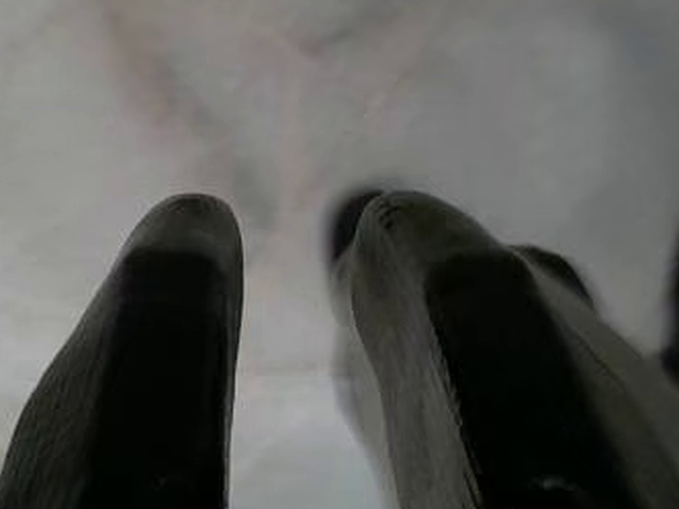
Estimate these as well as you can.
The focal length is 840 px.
Estimate, in the real 3D scene, the distance from the surface at (403, 142) to the surface at (303, 111). Report lengths in inches.
3.3

What's the distance from my viewpoint to the surface at (50, 254) in inches?
27.4

please estimate depth for the surface at (403, 142)
Report lengths in inches.
26.3

The surface at (25, 315) is how far from the camera in inches?
27.8

Determine whether the surface at (303, 111) is located at a distance greater than 42 in from the camera.
no

Where along the depth axis is the surface at (463, 119), counting from the camera in inches?
26.1

How much distance separates the camera from the surface at (232, 164) in inches?
26.6

